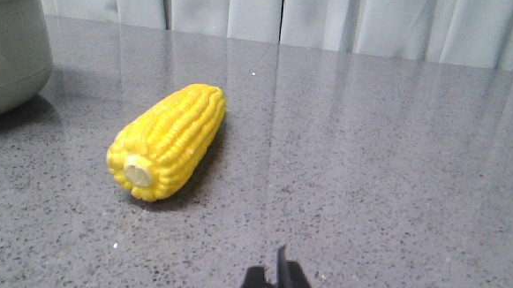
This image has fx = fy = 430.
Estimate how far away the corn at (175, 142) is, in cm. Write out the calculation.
Physical size ≈ 4.9 cm
Edges: (145, 112), (197, 164)
Size in the image = √((197 - 145)² + (164 - 112)²) = 74 px
Depth = focal length × physical size / size in the image = 430 × 4.9 / 74 = 28.5 cm
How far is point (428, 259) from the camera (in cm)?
25.4
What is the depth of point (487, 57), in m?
0.697
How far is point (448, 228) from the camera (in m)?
0.285
